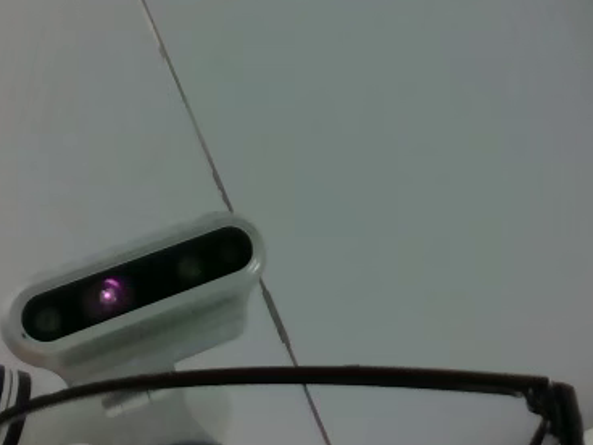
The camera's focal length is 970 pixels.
How far away from the viewer does the point at (426, 65) sit?
Approximately 30.0in.

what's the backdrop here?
A plain, pale grey surface with a thin seam.

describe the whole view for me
A white, rounded device with a dark front window, which looks like a depth camera, sits at the left, with one of its lenses lit purple. A thin dark bar, maybe part of a glasses frame, runs across the bottom. Behind them is a mostly bare, pale surface with a dark line running down it.

Between the spot at (261, 152) and the point at (426, 65), what's the distance?
Around 5.8in.

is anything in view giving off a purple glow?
Yes, there's a small purple light glowing in the image.

What's the range from the camera to the spot at (86, 97)?
It's about 28.2in away.

